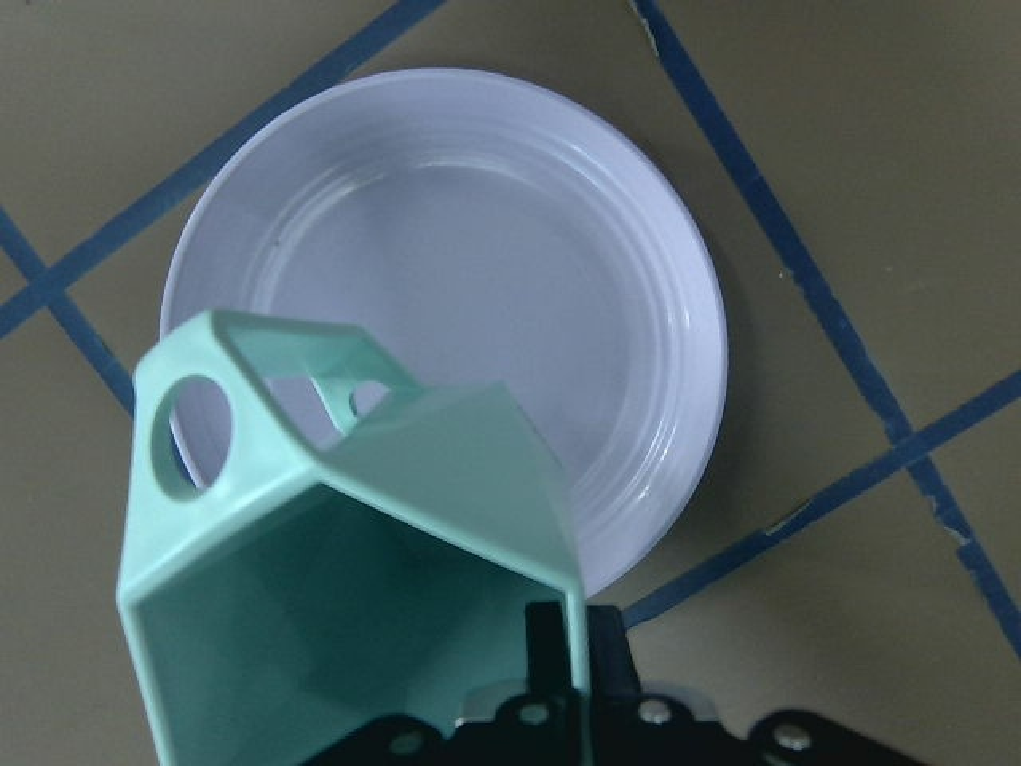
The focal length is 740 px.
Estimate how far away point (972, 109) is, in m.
0.26
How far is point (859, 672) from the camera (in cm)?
30.7
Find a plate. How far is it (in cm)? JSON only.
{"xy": [463, 214], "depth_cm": 27.2}
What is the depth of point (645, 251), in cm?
26.4
